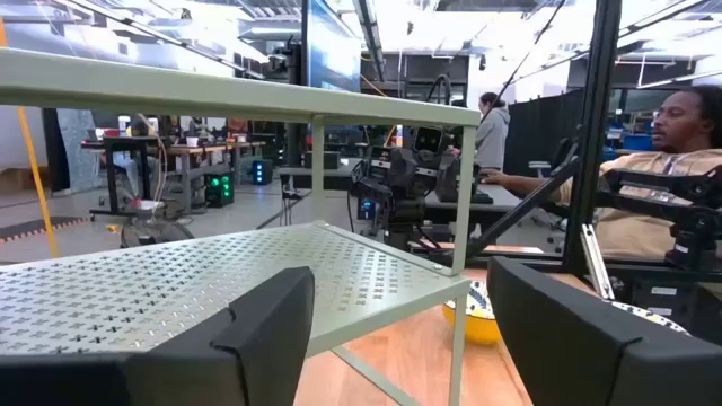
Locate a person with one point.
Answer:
(666, 169)

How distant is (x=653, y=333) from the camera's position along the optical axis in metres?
0.06

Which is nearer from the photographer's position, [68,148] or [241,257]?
[241,257]

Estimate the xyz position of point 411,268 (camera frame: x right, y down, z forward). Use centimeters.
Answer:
(4.1, 5.4, 31.7)

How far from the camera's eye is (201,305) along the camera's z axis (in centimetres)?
23.8

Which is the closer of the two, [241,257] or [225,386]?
[225,386]

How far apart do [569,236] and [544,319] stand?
2.437 ft

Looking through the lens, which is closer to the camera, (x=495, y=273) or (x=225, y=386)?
(x=225, y=386)

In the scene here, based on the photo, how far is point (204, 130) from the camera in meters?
4.05

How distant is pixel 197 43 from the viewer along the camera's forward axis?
4188mm

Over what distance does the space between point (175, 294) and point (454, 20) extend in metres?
4.38

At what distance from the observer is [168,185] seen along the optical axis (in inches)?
140.93

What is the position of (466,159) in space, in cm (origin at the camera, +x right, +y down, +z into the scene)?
(7.9, -3.6, 28.1)

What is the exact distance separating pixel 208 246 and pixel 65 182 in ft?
14.61

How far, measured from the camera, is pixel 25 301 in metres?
0.23

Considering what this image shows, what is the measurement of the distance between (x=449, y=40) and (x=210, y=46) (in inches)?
107.75

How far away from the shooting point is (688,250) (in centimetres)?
69.1

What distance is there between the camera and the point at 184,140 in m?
3.71
